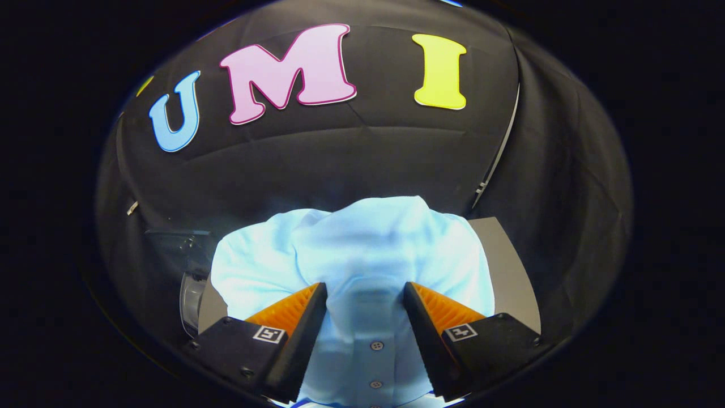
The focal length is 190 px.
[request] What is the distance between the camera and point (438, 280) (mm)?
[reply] Around 136 millimeters
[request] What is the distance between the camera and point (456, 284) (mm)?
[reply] Around 130 millimeters
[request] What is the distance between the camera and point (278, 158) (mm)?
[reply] Around 455 millimeters
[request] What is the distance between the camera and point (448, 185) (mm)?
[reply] Around 589 millimeters
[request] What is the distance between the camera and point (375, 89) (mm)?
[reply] Around 345 millimeters
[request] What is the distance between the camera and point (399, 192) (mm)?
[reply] Around 589 millimeters
